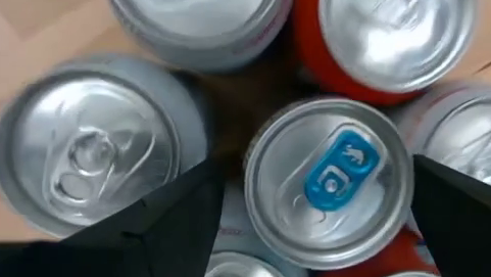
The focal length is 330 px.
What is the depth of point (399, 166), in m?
0.098
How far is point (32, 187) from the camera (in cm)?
9.4
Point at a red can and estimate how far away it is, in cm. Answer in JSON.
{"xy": [403, 257], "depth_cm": 11.9}
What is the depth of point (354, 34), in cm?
10.4
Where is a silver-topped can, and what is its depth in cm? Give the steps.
Position in the image: (331, 175)
Edges: (329, 98), (329, 269)
Span in pixels = 269 - 98 = 171 px
True span ≈ 5.0 cm
Distance from the camera = focal length * true span / span in pixels = 330 * 5.0 / 171 = 9.6 cm
